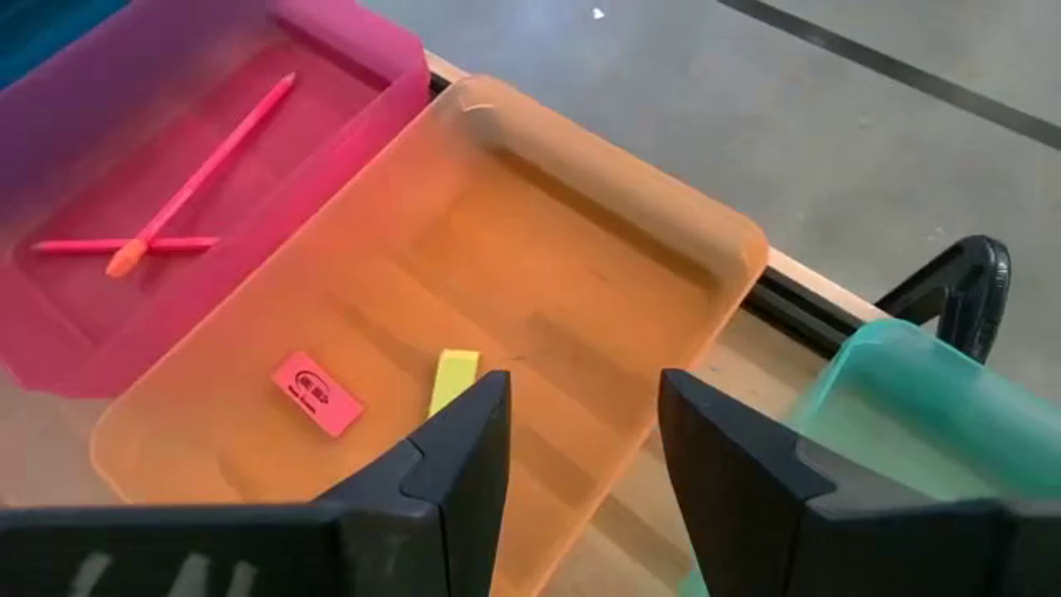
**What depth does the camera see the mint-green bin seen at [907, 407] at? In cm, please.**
26.1 cm

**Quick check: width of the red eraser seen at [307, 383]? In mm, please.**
21 mm

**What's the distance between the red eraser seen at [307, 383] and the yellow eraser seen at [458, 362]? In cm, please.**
8.1 cm

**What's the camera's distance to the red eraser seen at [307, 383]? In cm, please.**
28.5 cm

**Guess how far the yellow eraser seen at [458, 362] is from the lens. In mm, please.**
286 mm

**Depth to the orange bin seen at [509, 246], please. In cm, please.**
32.1 cm

